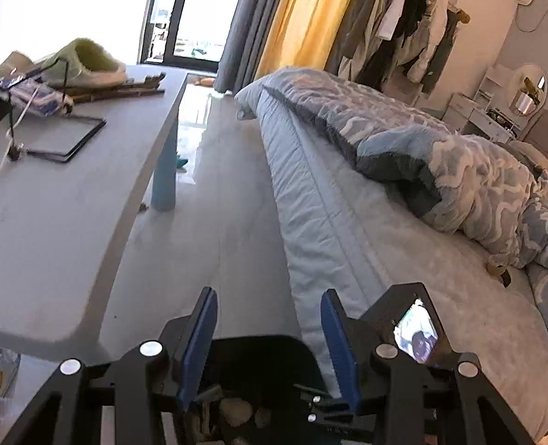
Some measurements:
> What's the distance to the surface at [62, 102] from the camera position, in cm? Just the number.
34.8
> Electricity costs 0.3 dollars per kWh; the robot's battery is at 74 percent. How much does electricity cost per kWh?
0.3 dollars per kWh
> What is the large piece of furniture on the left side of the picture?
It is a table.
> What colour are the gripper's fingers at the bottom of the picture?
The gripper's fingers are black.
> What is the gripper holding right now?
nothing
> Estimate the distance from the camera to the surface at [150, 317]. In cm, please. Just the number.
63.7
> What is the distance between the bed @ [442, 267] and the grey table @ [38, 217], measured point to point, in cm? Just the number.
52.7
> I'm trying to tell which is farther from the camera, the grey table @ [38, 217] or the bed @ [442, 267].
bed
